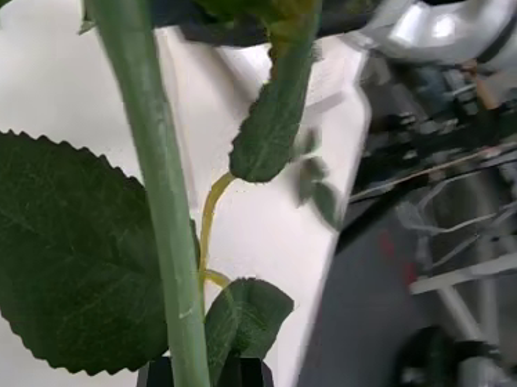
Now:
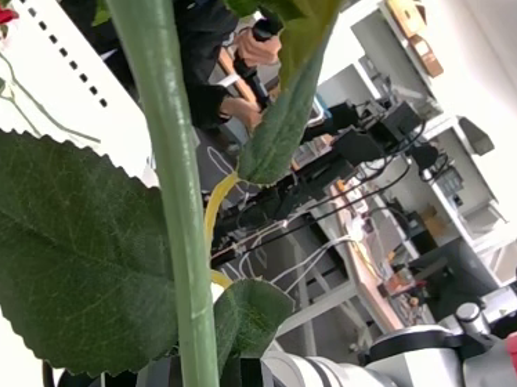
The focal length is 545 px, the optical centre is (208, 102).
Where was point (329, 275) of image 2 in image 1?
[516, 236]
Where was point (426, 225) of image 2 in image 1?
out of view
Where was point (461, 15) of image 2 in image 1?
out of view
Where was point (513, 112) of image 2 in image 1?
out of view
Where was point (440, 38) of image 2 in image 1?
out of view
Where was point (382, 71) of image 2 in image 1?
out of view
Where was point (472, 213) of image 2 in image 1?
out of view
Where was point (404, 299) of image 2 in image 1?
out of view
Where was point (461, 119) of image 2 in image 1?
out of view
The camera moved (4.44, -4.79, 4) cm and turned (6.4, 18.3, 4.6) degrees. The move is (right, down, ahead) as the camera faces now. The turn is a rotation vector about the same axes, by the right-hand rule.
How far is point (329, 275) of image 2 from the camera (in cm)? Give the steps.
Match in image 1: (516, 236)
Lens distortion: small
Corrected for the turn = (516, 236) rotated by (-6.4, -18.3, -4.6) degrees = (332, 266)
Disparity in y = 266 − 275 = -9 px, too small to triangulate
Depth by eye ≈ 391.7 cm
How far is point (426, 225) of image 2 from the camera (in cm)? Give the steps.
Match in image 1: out of view, so can't triangulate
Depth by eye ≈ 467.0 cm
